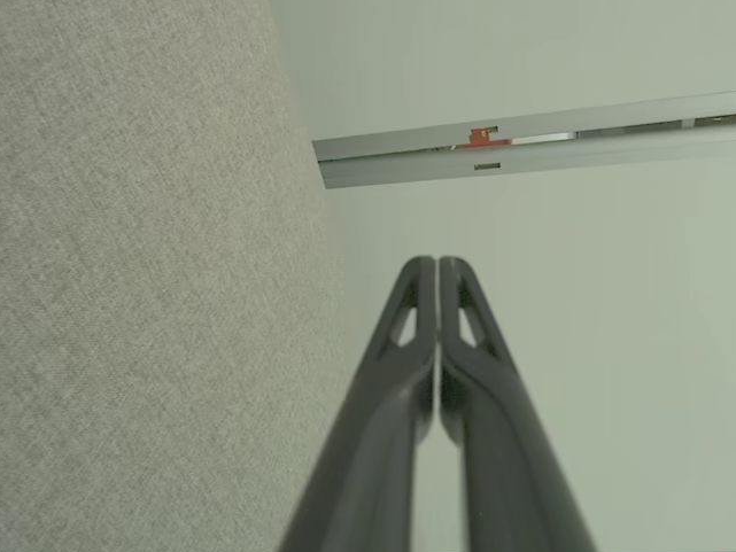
Input: Tell me the distance from the viewpoint to point (x=249, y=496).
Output: 28.9 centimetres
Input: Tell me how far into the scene point (x=711, y=78) sits, measured from the camera.
Output: 61.0 centimetres
Input: the depth at point (x=57, y=380)?
Output: 18.5 centimetres
Input: What is the Euclidean distance between point (x=614, y=92) and point (x=100, y=324)?
Output: 63.7 centimetres
